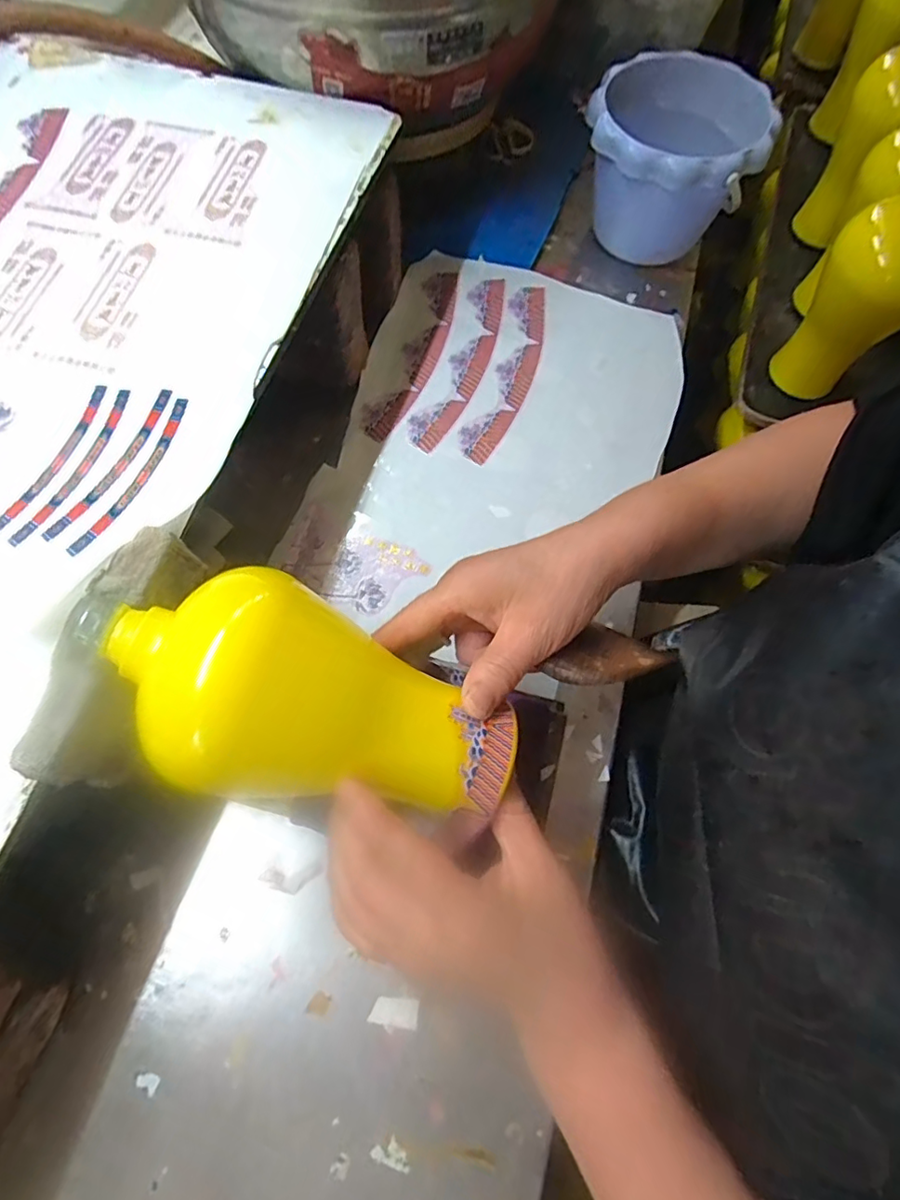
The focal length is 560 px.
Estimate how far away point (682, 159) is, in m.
0.481
